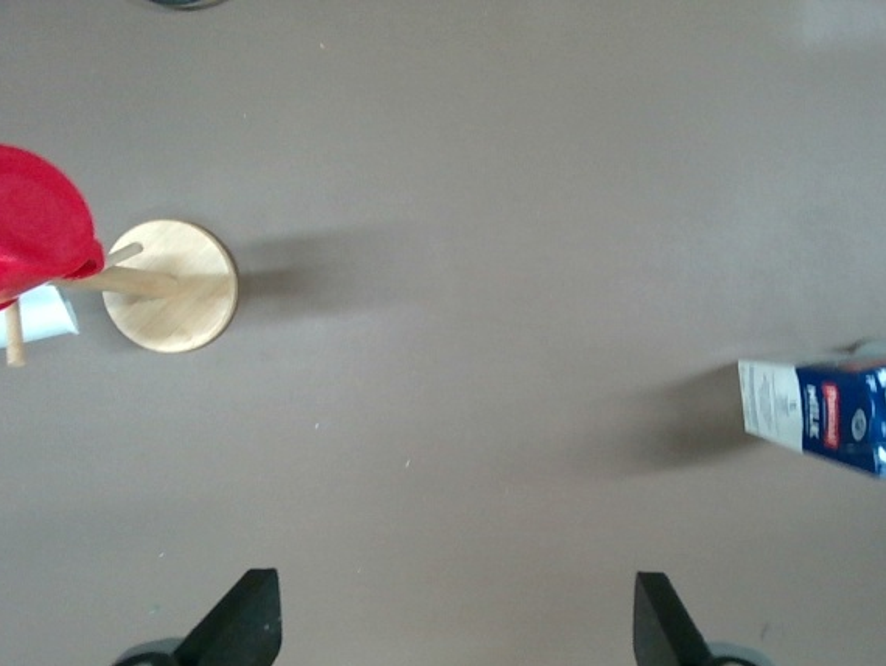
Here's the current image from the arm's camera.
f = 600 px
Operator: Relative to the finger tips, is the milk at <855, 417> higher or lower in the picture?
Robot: Higher.
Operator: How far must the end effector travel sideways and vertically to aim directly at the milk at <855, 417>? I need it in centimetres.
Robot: Right by 26.3 cm, then up by 1.3 cm.
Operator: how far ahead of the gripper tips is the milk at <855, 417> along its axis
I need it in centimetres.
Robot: 25.8 cm.
